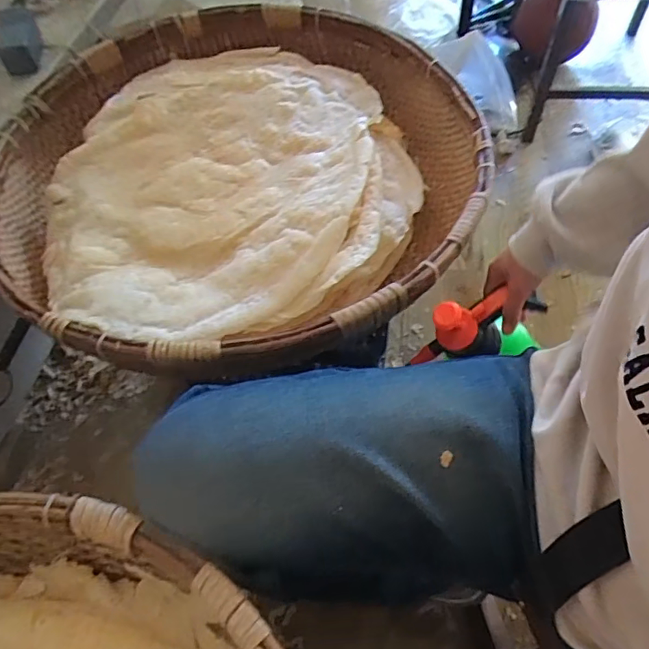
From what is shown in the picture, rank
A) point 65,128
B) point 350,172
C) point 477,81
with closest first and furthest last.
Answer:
point 350,172 < point 65,128 < point 477,81

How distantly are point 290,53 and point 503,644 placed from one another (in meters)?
0.96

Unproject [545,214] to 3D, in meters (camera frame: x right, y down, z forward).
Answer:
(0.223, -0.111, 0.511)

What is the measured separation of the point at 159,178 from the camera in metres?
0.73

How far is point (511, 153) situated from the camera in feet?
4.20

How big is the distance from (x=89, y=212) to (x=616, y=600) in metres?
0.73

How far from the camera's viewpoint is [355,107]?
2.591 feet

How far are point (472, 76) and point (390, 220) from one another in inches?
31.42

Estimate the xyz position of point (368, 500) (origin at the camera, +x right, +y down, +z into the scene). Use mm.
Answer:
(35, 140, 402)

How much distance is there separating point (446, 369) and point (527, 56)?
1463 mm

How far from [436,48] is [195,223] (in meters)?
0.86

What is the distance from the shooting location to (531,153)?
1.30m

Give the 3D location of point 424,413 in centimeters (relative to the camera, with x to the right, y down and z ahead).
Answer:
(8.4, 7.5, 42.5)

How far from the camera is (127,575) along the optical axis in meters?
0.48

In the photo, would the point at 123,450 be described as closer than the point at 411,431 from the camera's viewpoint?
No

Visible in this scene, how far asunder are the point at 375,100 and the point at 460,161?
17.0cm

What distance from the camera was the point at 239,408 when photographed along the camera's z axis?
1.411 ft

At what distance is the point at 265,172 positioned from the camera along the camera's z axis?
74.1cm

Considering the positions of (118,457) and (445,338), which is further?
(118,457)

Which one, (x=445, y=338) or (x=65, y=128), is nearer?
(x=445, y=338)

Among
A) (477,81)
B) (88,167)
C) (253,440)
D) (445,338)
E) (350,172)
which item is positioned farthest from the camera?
(477,81)

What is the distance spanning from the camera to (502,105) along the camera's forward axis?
1.35m

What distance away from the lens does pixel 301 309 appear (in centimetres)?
60.8
